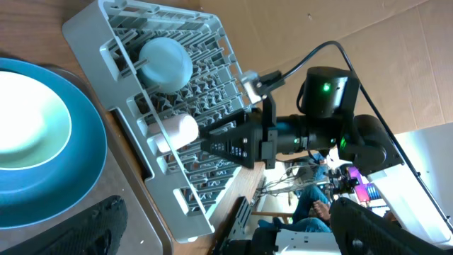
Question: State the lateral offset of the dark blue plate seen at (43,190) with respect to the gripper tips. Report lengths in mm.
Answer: Maybe 250 mm left.

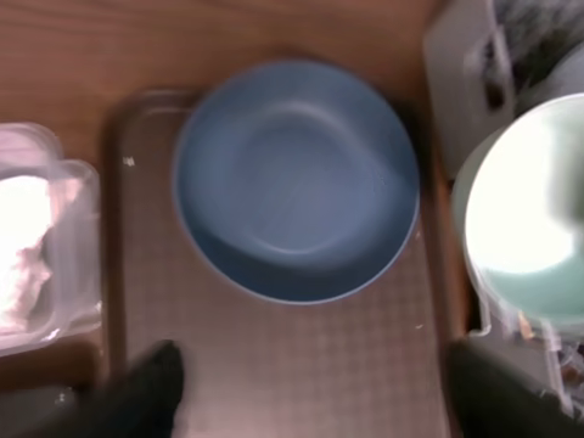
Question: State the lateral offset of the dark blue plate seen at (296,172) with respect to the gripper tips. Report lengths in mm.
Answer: Maybe 14 mm left.

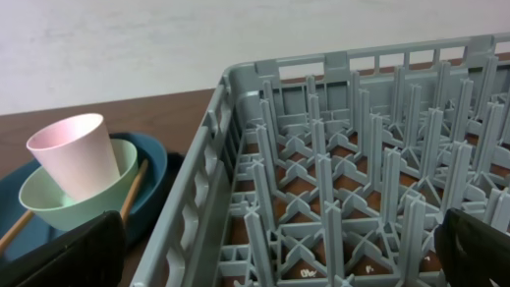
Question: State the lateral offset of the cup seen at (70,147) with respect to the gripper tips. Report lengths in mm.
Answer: Maybe 205 mm left.

